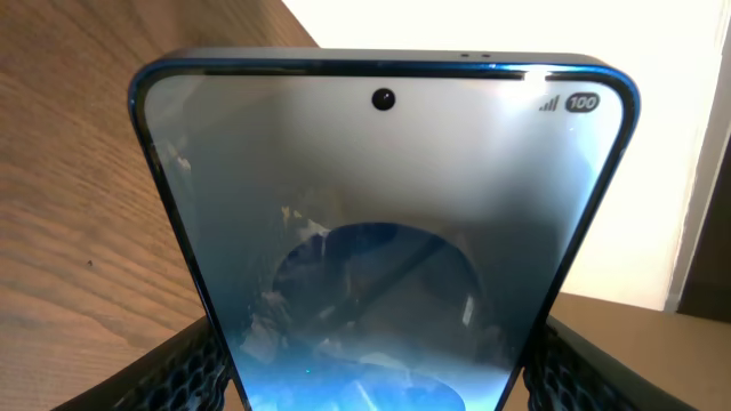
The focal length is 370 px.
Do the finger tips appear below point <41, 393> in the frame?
no
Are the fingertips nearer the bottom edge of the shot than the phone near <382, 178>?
yes
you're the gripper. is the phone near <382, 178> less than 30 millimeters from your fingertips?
no
